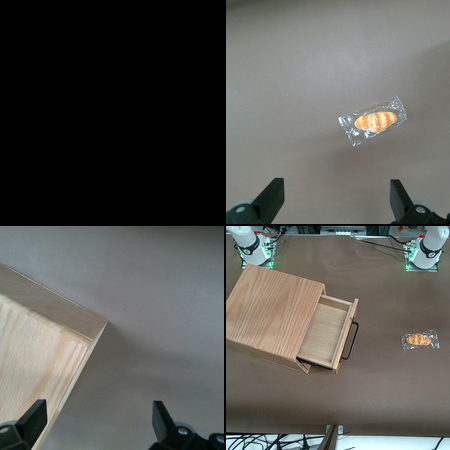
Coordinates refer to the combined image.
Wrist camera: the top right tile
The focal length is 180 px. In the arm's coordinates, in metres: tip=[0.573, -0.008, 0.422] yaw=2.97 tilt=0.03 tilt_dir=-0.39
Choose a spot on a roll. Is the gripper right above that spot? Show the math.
Roll: at (375, 120)
Where the gripper would land: (347, 110)
Offset right in the image ≈ 0.087 m
Offset up in the image ≈ -0.031 m
Image right, in the arm's axes = (cos(yaw), sin(yaw)) = (cos(2.97), sin(2.97)) = (-0.985, 0.171)
Image up, in the arm's axes = (-sin(yaw), cos(yaw)) = (-0.171, -0.985)
Move = offset right * image right + offset up * image up = 0.087 * (-0.985, 0.171) + (-0.031) * (-0.171, -0.985) = (-0.080, 0.045) m
New position = tip + move = (0.573, -0.008) + (-0.080, 0.045) = (0.493, 0.037) m
Distance to move = sqrt((-0.080)^2 + 0.045^2) = 0.092 m
Lined up (within 0.02 m)? 0.092 >= 0.02, so no
